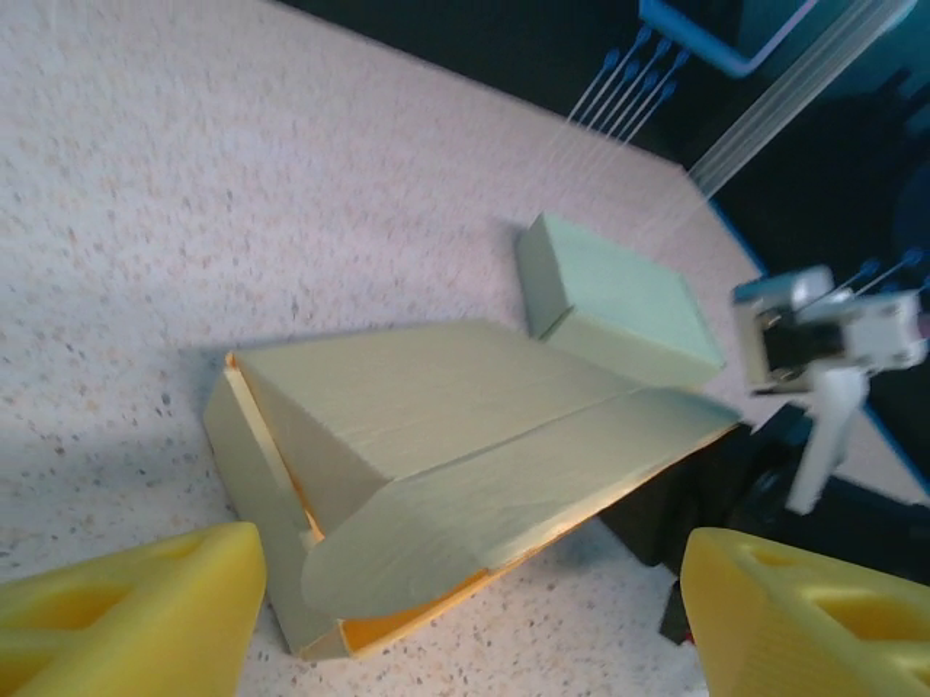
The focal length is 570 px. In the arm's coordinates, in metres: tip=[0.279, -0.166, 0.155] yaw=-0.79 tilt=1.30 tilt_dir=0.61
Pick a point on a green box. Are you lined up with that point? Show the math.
Green box: at (619, 296)
Spot straight below the gripper: below the picture
Error right in the picture ≈ 0.179 m
Error up in the picture ≈ 0.270 m
Picture right, in the arm's axes = (cos(yaw), sin(yaw)) = (cos(-0.79), sin(-0.79)) = (0.704, -0.710)
Picture up, in the arm's axes = (-sin(yaw), cos(yaw)) = (0.710, 0.704)
Move = error right × picture right + error up × picture up = 0.179 × (0.704, -0.710) + 0.270 × (0.710, 0.704) = (0.318, 0.063) m
New position = tip + move = (0.279, -0.166) + (0.318, 0.063) = (0.597, -0.103) m
Length of the move = √(0.318² + 0.063²) = 0.324 m
Lined up (within 0.02 m)? 0.324 ≥ 0.02, so no
